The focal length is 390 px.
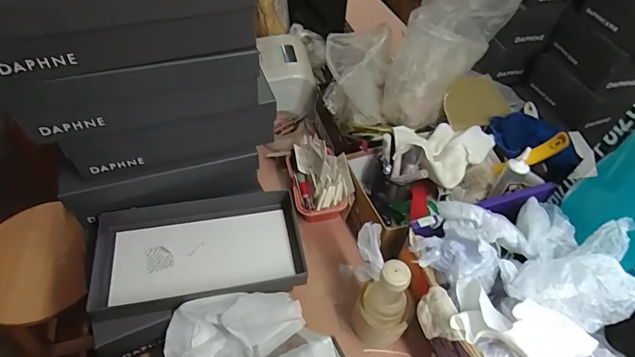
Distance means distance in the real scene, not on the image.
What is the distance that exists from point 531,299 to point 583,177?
0.808 ft

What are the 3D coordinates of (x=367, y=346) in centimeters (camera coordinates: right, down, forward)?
(8.1, 27.7, 64.4)

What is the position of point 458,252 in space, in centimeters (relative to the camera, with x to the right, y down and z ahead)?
(20.1, 10.5, 55.8)

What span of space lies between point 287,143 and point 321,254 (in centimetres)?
28.2

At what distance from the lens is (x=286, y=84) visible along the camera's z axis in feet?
2.94

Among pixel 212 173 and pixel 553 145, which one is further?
pixel 553 145

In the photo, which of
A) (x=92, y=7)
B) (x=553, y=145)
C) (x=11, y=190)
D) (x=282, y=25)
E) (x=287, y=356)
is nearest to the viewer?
(x=92, y=7)

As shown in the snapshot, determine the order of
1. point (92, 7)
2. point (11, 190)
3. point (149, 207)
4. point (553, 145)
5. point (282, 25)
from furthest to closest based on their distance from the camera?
point (11, 190)
point (282, 25)
point (553, 145)
point (149, 207)
point (92, 7)

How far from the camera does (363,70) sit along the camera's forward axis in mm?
785

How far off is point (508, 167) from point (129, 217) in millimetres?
662

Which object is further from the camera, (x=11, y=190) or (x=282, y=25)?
(x=11, y=190)

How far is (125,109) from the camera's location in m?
0.51

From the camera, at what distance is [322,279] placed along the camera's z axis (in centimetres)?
72.8

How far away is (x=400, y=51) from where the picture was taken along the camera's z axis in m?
0.77

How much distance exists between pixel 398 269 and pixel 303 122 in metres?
0.50

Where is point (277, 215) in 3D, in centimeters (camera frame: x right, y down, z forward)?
(-7.1, 6.5, 68.6)

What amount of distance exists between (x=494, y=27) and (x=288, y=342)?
0.70 meters

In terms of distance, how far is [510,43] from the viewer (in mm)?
909

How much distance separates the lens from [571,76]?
0.86 metres

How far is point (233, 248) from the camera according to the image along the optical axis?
2.092 ft

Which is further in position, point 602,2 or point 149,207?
point 602,2

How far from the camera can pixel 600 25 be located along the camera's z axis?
31.05 inches

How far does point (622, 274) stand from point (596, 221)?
0.374 feet
